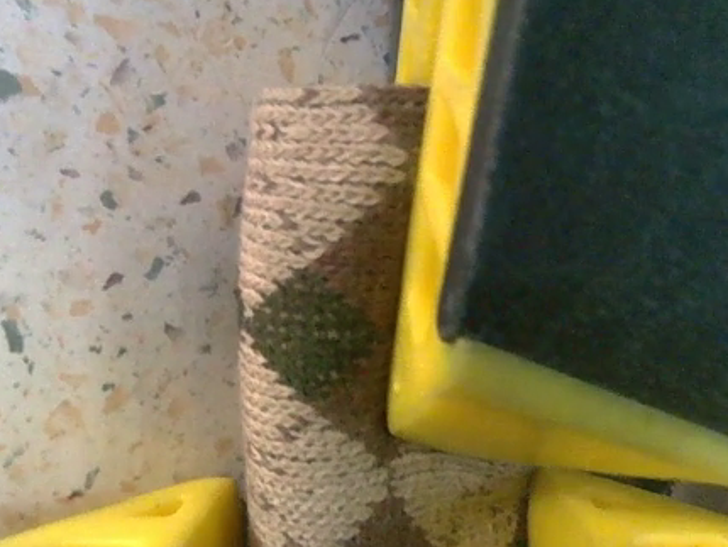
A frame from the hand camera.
[request] How far back from the lens is the spot at (295, 300) in mm? A rough figure will do.
[reply] 68mm.
[request] What's the range from the camera to the spot at (36, 209) in mm? A rough figure will do.
[reply] That's 77mm.
[request] Distance from the spot at (77, 222) to the spot at (36, 209) in mm? A rough figure will do.
[reply] Just about 5mm.
[request] need distance the spot at (295, 300) to the spot at (180, 539)
Report lengths in mm. A rough figure will do.
[reply] Best guess: 28mm.
[request] What's the 3D distance the spot at (361, 351) to the spot at (166, 317) in mm? A rough figure will do.
[reply] approx 31mm
